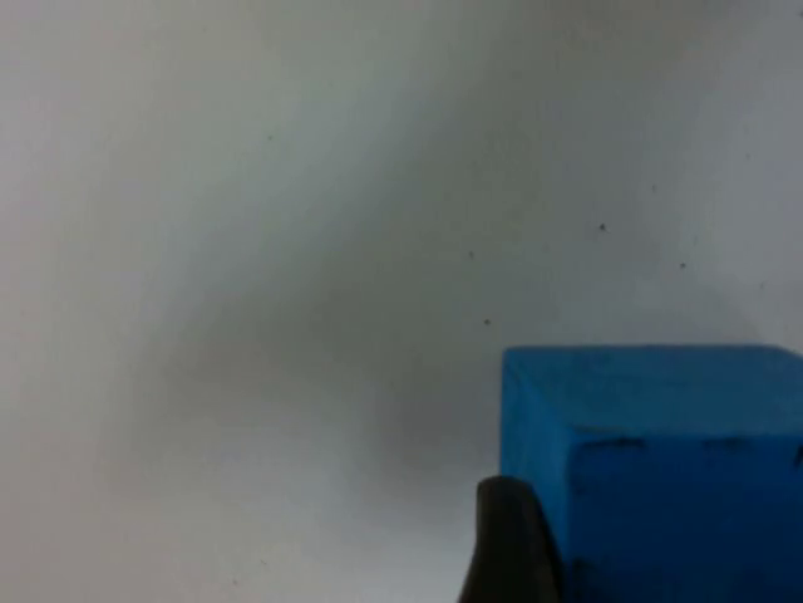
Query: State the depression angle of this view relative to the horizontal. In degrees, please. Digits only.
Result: 82
